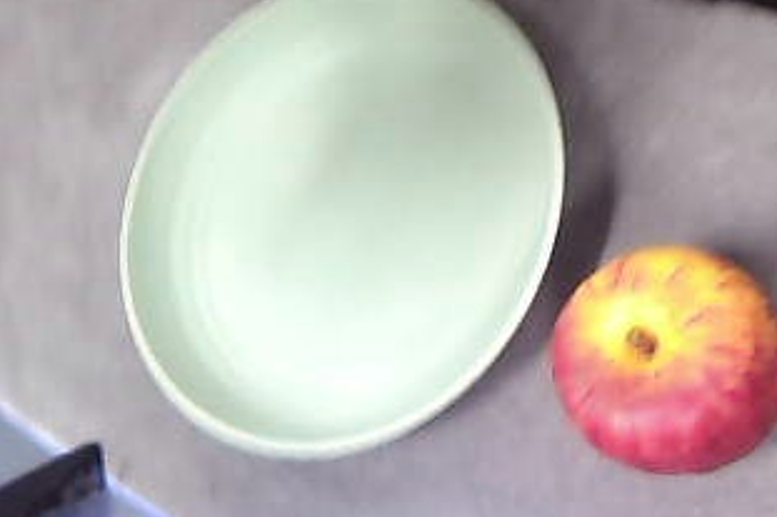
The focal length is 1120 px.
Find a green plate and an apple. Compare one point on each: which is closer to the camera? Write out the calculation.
Green plate: pixel (343, 201), depth ~ 46.1 cm
Apple: pixel (670, 363), depth ~ 33.4 cm
Comparison: 33.4 < 46.1
Closer: apple
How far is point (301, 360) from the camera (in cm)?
44.7
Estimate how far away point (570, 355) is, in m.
0.350
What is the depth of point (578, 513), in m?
0.395
